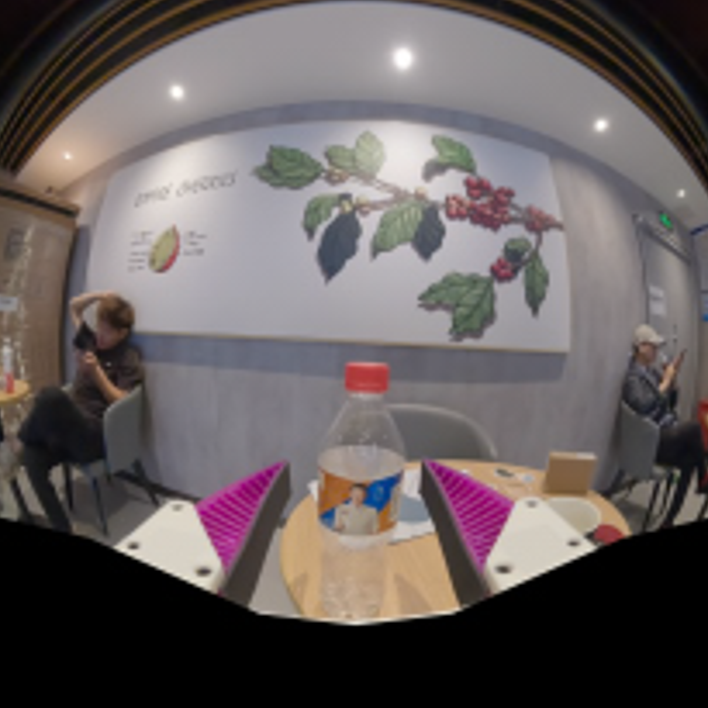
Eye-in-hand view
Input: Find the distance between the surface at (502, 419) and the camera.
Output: Close to 138.1 centimeters.
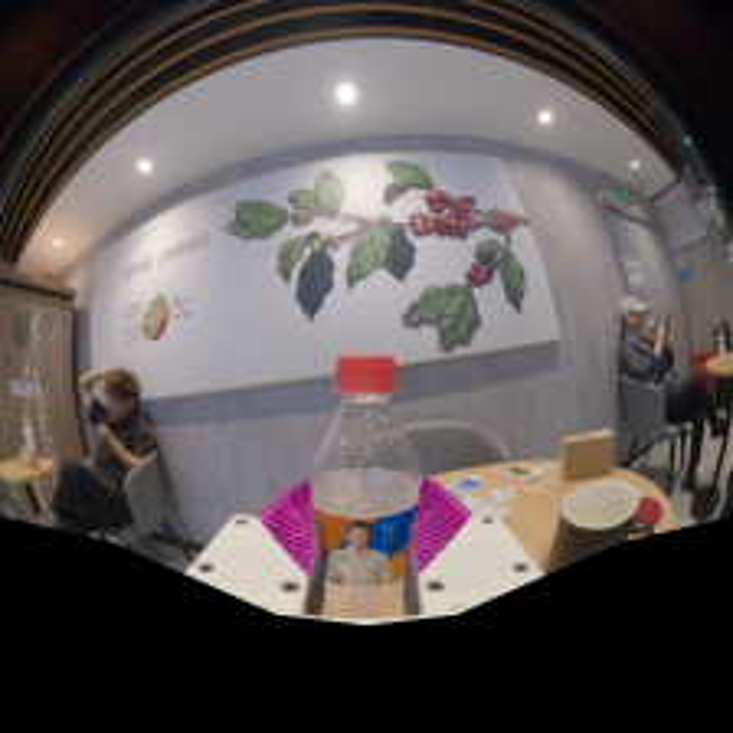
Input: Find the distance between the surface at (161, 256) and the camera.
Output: Close to 130.6 centimeters.
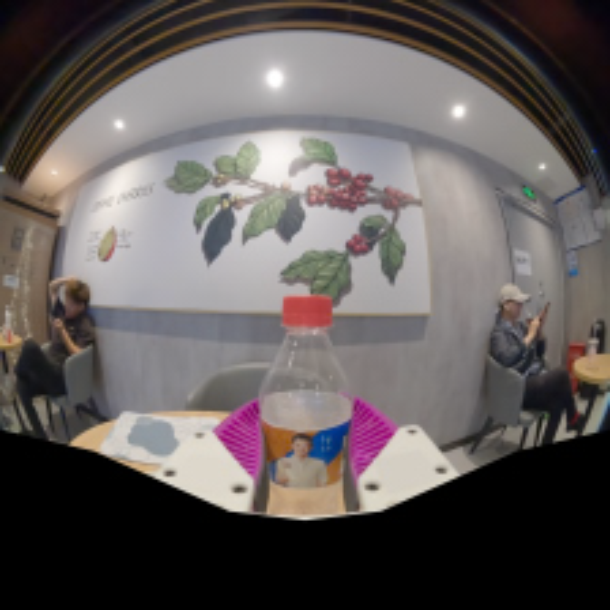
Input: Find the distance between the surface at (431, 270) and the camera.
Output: Close to 132.6 centimeters.
